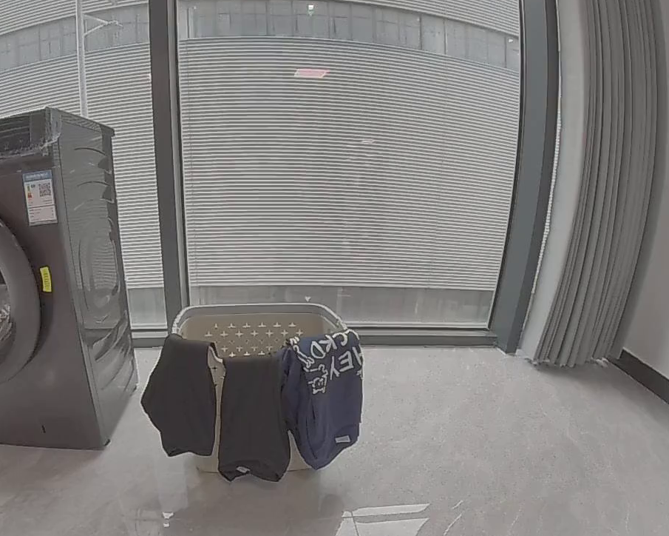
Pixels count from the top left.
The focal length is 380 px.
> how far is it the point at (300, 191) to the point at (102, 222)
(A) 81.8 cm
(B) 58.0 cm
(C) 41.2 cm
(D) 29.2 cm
(A) 81.8 cm
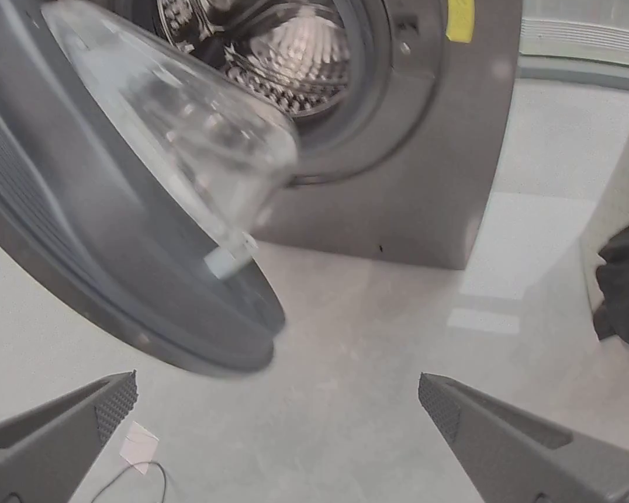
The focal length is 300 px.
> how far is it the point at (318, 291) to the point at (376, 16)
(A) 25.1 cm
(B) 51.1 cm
(B) 51.1 cm
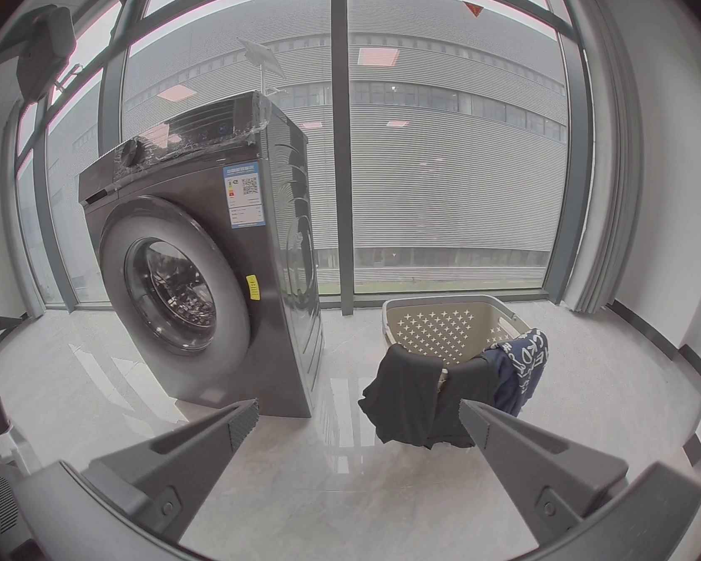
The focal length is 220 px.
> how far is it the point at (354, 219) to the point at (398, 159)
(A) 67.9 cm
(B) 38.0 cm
(B) 38.0 cm
